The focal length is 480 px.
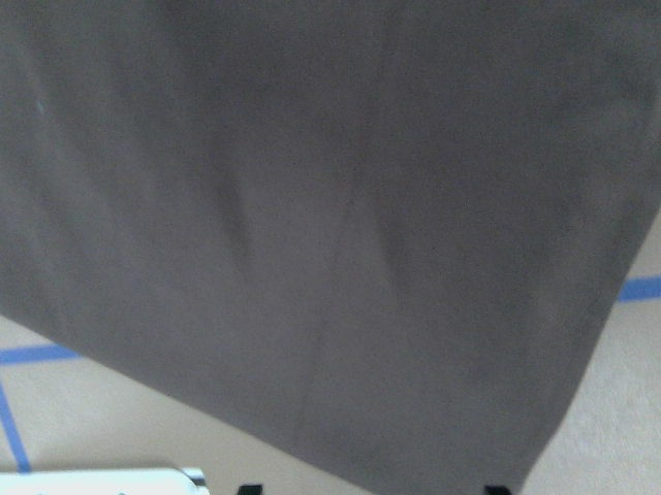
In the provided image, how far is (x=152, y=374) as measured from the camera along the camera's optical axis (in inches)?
10.87

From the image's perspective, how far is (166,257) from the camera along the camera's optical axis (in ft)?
0.834

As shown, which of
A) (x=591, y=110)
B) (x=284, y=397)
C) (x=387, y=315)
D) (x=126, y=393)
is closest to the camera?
(x=591, y=110)

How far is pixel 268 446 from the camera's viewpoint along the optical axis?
0.285m

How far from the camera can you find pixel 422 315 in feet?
0.759

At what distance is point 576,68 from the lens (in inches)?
7.66

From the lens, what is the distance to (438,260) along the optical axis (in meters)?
0.225

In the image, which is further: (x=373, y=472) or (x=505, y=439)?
(x=373, y=472)

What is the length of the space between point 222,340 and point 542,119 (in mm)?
193

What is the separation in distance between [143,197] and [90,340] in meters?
0.098

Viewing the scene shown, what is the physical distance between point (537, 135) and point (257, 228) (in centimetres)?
13.5

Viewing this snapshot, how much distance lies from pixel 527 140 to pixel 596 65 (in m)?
0.038

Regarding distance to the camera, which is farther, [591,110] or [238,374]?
[238,374]

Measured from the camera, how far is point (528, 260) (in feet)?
0.711

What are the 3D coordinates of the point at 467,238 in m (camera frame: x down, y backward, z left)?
(-0.003, -0.220, -0.062)

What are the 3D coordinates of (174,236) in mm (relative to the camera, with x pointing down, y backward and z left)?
(-5, -249, 82)

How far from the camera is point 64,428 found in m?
0.311

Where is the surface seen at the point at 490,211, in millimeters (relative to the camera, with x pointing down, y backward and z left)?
(-15, -215, -71)

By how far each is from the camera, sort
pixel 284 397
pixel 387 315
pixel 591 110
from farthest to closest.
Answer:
1. pixel 284 397
2. pixel 387 315
3. pixel 591 110

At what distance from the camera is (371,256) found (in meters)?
0.231

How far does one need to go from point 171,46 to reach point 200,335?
0.489ft

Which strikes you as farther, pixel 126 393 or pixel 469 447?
pixel 126 393

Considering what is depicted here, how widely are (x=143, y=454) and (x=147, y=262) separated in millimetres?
136
